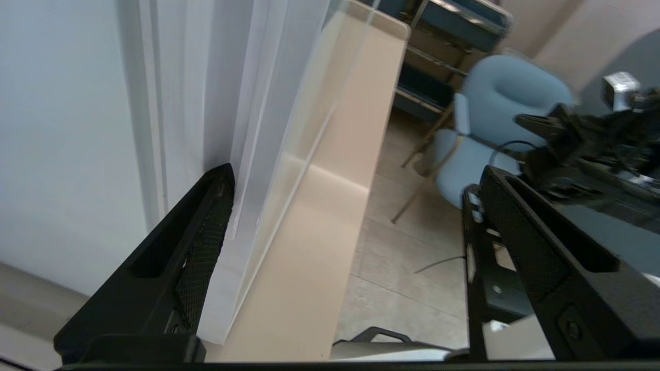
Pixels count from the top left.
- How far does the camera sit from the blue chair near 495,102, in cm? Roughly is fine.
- 187 centimeters
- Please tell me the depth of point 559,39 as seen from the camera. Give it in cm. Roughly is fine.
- 239 centimeters
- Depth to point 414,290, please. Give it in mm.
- 1615 millimeters
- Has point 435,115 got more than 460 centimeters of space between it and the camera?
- no
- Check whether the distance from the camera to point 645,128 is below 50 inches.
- yes
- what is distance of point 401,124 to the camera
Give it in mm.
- 2454 millimeters
